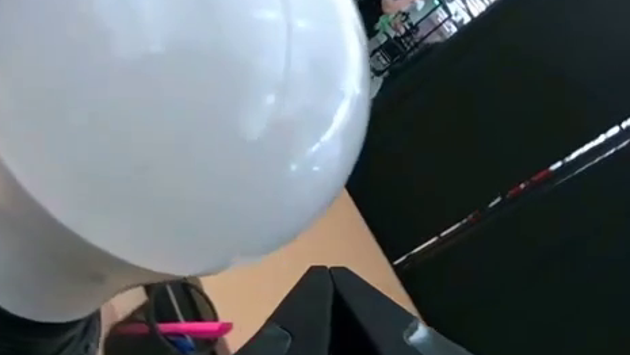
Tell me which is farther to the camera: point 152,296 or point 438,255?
point 438,255

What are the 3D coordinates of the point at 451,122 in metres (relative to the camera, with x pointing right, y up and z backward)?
(0.375, 0.150, -1.250)

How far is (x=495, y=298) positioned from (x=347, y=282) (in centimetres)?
114.6

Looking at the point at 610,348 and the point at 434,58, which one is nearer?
the point at 610,348

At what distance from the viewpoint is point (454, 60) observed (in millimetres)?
1279

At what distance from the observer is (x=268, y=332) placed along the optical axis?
2.66 inches

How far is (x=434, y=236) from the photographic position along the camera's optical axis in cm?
121.8

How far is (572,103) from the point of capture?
1107 mm

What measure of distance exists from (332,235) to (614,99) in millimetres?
719

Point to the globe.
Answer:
(168, 114)

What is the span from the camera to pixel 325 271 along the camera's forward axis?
9.7cm

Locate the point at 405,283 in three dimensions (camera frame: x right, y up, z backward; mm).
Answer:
(251, -298, -1231)

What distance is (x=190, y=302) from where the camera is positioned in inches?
21.90

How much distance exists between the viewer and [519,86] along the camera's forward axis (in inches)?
46.32

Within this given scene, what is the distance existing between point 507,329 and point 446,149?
49.0cm

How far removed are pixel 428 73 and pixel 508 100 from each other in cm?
23.9

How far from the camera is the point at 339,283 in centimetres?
9.1

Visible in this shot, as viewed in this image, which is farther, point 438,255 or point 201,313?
point 438,255
